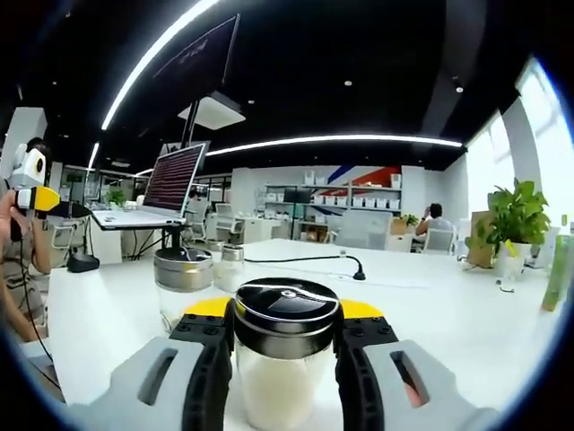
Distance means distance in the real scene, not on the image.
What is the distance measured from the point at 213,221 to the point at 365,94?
12.419 feet

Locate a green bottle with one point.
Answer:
(557, 274)

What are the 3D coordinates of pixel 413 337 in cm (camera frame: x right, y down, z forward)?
(18.9, 18.1, 18.8)

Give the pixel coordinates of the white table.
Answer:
[439,311]

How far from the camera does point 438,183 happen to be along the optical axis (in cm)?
385.6

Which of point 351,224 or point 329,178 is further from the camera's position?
point 329,178

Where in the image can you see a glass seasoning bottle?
[283,386]

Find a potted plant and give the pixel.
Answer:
(513, 219)

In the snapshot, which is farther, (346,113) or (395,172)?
(395,172)

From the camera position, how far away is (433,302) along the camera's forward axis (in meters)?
0.289

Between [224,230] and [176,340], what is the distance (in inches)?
156.99

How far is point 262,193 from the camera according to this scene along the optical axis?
17.698ft

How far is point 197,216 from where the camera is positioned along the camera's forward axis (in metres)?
2.535

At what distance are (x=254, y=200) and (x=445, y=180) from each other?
5.492 metres

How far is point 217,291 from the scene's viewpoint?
0.340 meters

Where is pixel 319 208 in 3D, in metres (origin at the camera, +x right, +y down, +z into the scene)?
(0.986, -0.182, 5.422)

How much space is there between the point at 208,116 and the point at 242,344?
3599 millimetres

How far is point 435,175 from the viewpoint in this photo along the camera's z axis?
3911mm

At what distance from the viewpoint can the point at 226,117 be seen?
293.9 cm

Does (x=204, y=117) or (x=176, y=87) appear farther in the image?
(x=204, y=117)

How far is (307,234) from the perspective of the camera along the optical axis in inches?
211.47
